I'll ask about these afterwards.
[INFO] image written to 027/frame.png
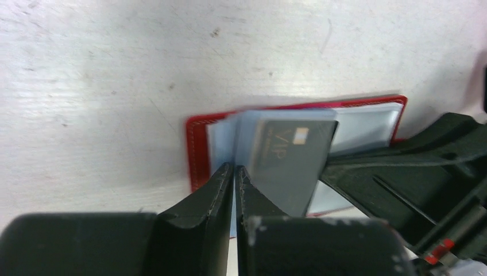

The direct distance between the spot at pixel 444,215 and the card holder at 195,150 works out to 166 mm.
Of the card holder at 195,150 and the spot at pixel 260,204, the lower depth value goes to the spot at pixel 260,204.
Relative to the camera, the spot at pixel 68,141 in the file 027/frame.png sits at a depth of 120 mm.
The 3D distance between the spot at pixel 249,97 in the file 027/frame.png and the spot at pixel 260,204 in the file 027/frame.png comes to 75 mm.
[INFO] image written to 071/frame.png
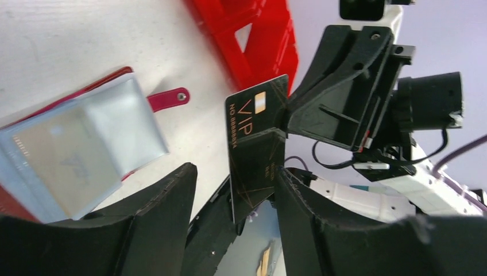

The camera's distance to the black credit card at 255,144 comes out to 148 mm.
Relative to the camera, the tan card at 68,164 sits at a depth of 221 mm.
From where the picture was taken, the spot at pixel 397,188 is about 353 mm away.
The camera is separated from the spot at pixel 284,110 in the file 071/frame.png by 159 mm.
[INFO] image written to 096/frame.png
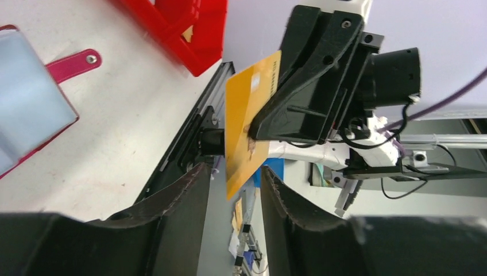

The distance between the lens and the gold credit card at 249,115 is 143 mm.
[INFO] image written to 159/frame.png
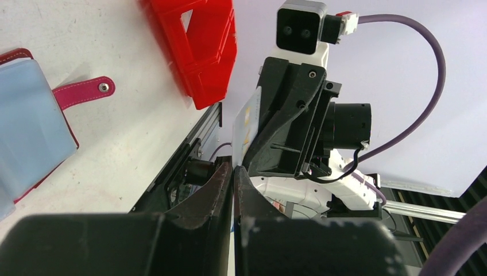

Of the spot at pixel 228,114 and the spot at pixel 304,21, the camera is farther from the spot at pixel 228,114.
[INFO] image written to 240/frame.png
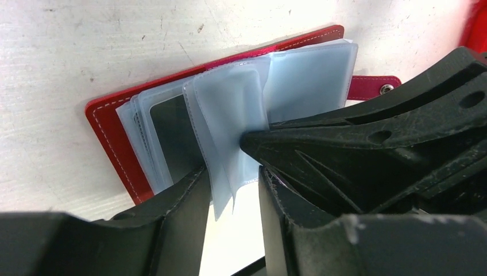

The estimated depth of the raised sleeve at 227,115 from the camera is 140 mm.
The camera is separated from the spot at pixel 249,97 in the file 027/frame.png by 142 mm.
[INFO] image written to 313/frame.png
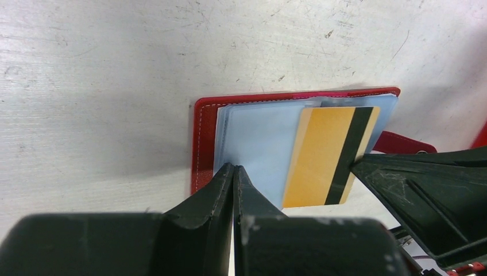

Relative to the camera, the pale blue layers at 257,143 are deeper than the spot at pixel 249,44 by 33 mm.
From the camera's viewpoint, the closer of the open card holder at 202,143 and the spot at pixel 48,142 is the spot at pixel 48,142.
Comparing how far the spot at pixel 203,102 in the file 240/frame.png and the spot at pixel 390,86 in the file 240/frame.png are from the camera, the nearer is the spot at pixel 203,102 in the file 240/frame.png.
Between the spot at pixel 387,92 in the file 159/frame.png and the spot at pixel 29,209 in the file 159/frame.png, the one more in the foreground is the spot at pixel 29,209 in the file 159/frame.png.
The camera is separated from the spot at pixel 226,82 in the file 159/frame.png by 565 mm.
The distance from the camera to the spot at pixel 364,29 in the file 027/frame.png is 147 mm.
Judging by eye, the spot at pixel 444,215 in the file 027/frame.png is 160 mm from the camera.
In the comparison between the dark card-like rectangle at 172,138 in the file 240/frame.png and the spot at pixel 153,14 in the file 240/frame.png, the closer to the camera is the spot at pixel 153,14 in the file 240/frame.png.
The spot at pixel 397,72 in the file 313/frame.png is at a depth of 177 mm.
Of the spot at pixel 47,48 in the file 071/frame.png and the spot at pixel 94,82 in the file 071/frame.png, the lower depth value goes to the spot at pixel 47,48 in the file 071/frame.png.
